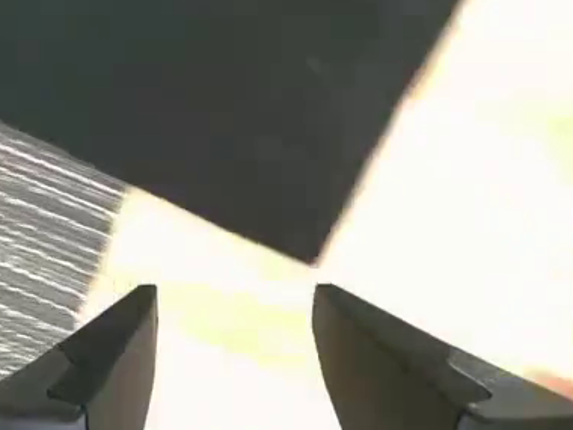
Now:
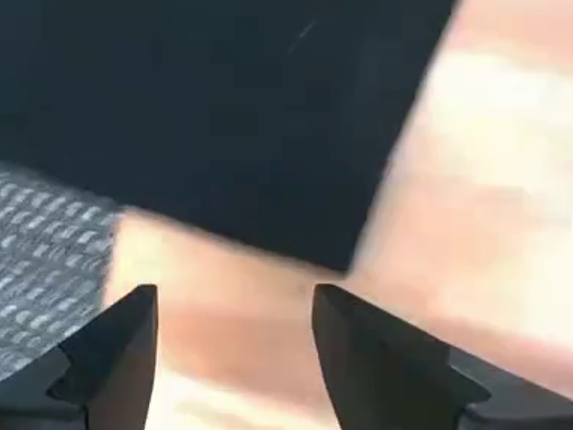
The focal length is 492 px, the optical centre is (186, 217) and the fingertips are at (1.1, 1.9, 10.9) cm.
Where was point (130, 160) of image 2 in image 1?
[143, 147]
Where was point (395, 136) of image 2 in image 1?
[372, 146]
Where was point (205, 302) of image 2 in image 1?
[197, 275]
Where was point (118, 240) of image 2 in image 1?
[119, 217]
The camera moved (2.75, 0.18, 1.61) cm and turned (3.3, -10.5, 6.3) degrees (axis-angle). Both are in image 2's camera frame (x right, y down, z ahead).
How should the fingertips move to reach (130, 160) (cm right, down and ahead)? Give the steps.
Match in image 1: (143, 147)
Lens distortion: small
Without the rotation = (143, 147) rotated by (-3.3, 10.5, -6.3) degrees = (227, 176)
Parallax in x = 227 - 130 = 97 px
Pixels from centre = 227 - 186 = 41 px
Depth = (focal length · move right - pixels from centre · move ahead) / parallax = (492 · 2.75 - 41 · 1.61) / 97 = (1353 - 66.01) / 97 = 1286.99 / 97 = 13.3 cm
Right of the camera = (x - centre x) · depth / focal length = (130 - 186) · 13.3 / 492 = -1.5 cm
Down from the camera = (y - centre y) · depth / focal length = (160 - 217) · 13.3 / 492 = -1.5 cm
Offset = (right, down, depth) - fingertips = (-1.5, -1.5, 13.3) - (1.1, 1.9, 10.9) = (-2.6, -3.4, 2.4) cm
Between the fingers? no
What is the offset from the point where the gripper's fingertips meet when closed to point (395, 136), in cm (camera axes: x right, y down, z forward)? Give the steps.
Match in image 1: (372, 146)
Lens distortion: small
Without the rotation = (372, 146) rotated by (-3.3, 10.5, -6.3) degrees = (473, 143)
Parallax in x = 473 - 395 = 78 px
Pixels from centre = 473 - 186 = 287 px
Depth = (focal length · move right - pixels from centre · move ahead) / parallax = (492 · 2.75 - 287 · 1.61) / 78 = (1353 - 462.07) / 78 = 890.93 / 78 = 11.4 cm
Right of the camera = (x - centre x) · depth / focal length = (395 - 186) · 11.4 / 492 = 4.8 cm
Down from the camera = (y - centre y) · depth / focal length = (136 - 217) · 11.4 / 492 = -1.9 cm
Offset = (right, down, depth) - fingertips = (4.8, -1.9, 11.4) - (1.1, 1.9, 10.9) = (3.7, -3.8, 0.5) cm
Between the fingers? no
